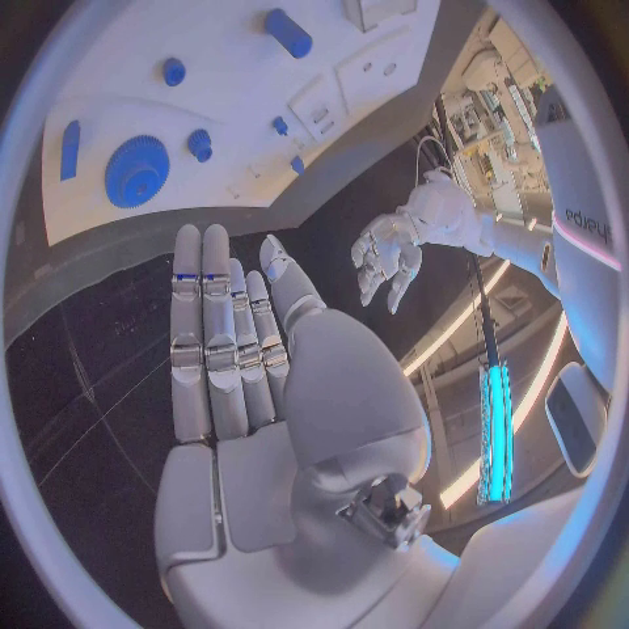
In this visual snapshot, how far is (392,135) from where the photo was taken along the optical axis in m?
0.382

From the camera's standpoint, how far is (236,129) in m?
0.140

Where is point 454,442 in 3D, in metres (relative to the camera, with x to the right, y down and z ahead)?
(2.127, 1.506, 1.796)

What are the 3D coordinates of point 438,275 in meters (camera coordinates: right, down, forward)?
(1.018, -0.240, 1.156)

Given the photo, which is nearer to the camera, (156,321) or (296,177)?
(296,177)

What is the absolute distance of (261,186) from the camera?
0.945 ft

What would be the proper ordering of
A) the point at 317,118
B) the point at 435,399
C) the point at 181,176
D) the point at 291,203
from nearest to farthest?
the point at 181,176 → the point at 317,118 → the point at 291,203 → the point at 435,399

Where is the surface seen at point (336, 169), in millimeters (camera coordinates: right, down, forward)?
(78, -327, 433)

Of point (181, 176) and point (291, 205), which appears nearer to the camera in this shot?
point (181, 176)

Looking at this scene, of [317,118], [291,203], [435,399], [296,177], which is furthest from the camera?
[435,399]

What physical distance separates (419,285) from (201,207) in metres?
1.361

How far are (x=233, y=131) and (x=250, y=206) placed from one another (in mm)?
195

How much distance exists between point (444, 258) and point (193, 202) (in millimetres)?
1564

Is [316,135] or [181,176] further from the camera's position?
[316,135]

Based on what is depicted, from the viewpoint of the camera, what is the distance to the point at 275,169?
26.7 cm

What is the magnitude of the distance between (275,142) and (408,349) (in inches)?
55.10

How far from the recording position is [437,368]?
2771 mm

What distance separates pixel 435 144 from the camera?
50.5 centimetres

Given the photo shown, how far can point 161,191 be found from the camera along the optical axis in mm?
134

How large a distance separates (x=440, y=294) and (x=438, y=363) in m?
2.325

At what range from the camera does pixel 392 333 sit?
1211 millimetres

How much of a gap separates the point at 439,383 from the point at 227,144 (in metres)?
3.122

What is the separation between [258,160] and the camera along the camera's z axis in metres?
0.215
